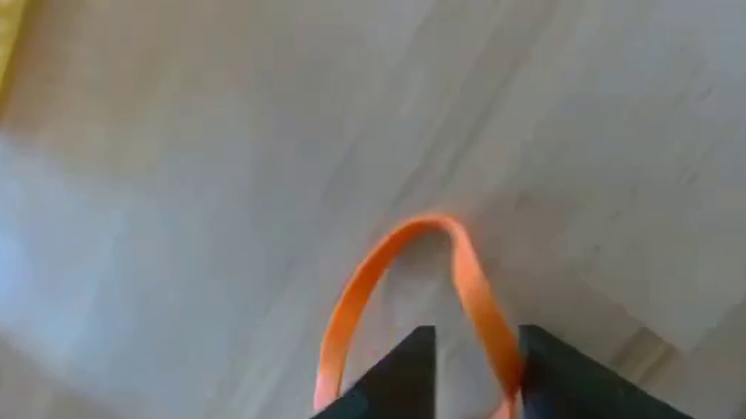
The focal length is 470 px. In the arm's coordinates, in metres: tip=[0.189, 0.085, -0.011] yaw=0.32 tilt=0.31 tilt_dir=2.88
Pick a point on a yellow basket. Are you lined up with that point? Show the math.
Yellow basket: at (0, 34)
Going straight down, the gripper lands at: (483, 349)
Gap right in the picture ≈ -0.120 m
Gap up in the picture ≈ 0.074 m
Picture right, in the arm's axes = (cos(yaw), sin(yaw)) = (cos(0.32), sin(0.32)) = (0.949, 0.315)
Picture up, in the arm's axes = (-sin(yaw), cos(yaw)) = (-0.315, 0.949)
Move = gap right × picture right + gap up × picture up = -0.120 × (0.949, 0.315) + 0.074 × (-0.315, 0.949) = (-0.137, 0.032) m
New position = tip + move = (0.189, 0.085) + (-0.137, 0.032) = (0.052, 0.117) m
Distance to move = √((-0.137)² + 0.032²) = 0.141 m
Lined up (within 0.02 m)? 0.141 ≥ 0.02, so no
